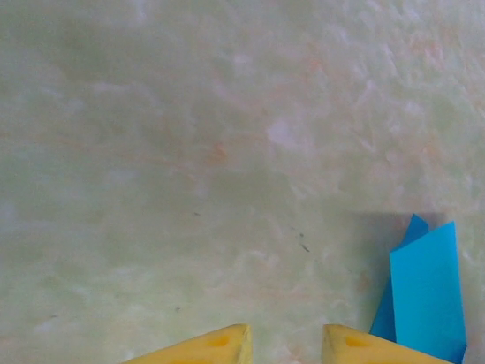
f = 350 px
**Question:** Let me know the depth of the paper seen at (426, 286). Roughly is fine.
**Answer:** about 24 centimeters

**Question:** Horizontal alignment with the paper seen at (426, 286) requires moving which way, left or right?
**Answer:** right

